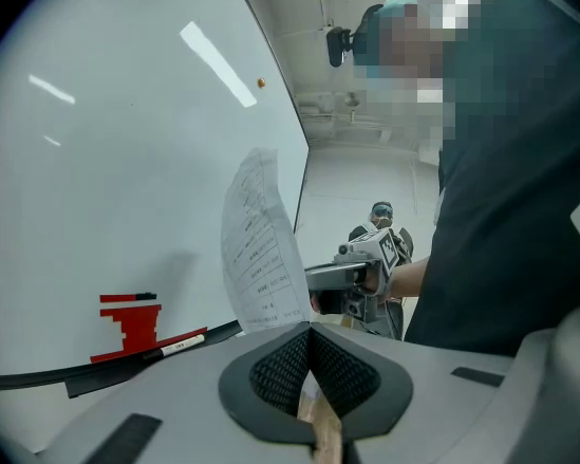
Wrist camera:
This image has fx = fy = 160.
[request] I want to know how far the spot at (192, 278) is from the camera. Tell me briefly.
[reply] 0.304 metres.
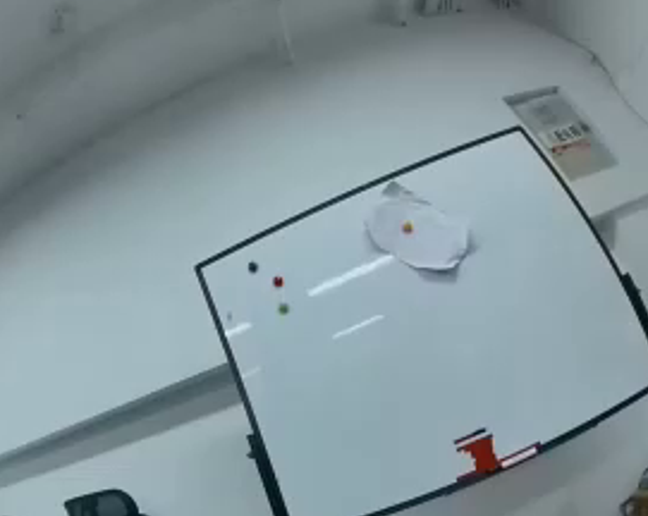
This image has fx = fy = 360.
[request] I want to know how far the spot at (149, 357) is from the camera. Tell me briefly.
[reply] 1.389 metres.
